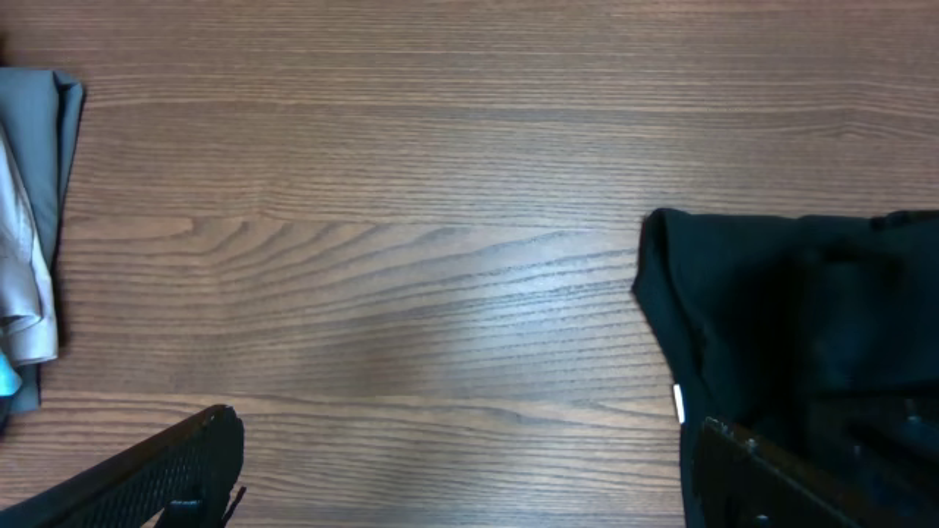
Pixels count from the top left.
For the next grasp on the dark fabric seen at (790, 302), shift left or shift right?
Right.
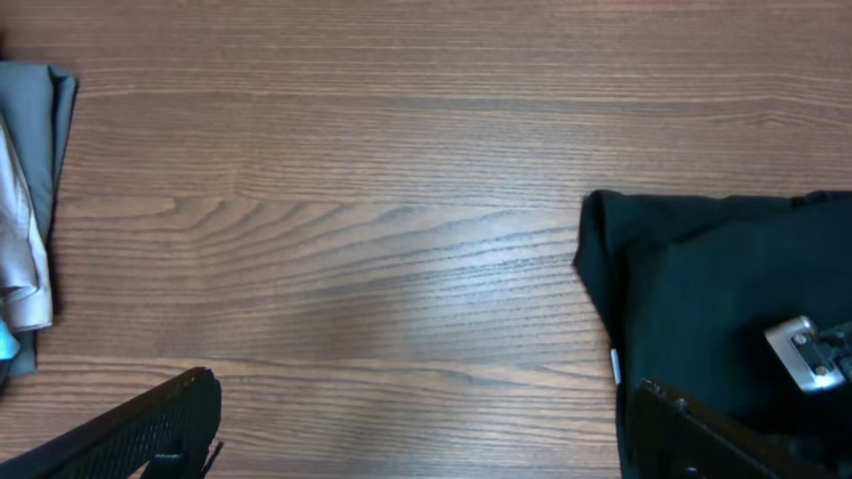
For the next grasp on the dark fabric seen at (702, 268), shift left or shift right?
Right.
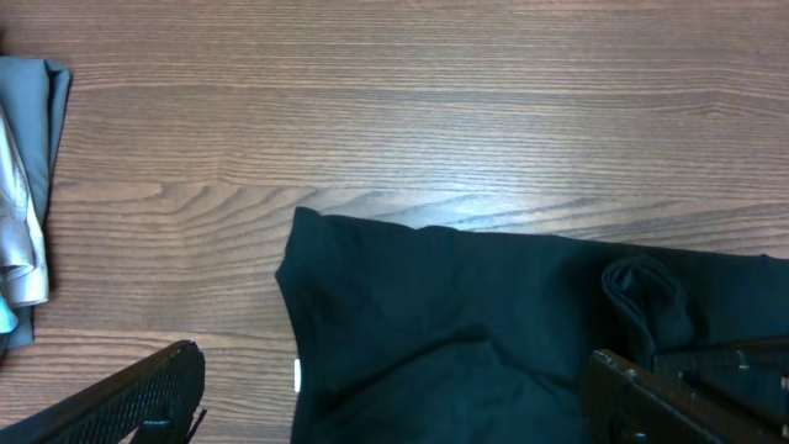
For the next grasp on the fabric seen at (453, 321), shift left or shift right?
Right.
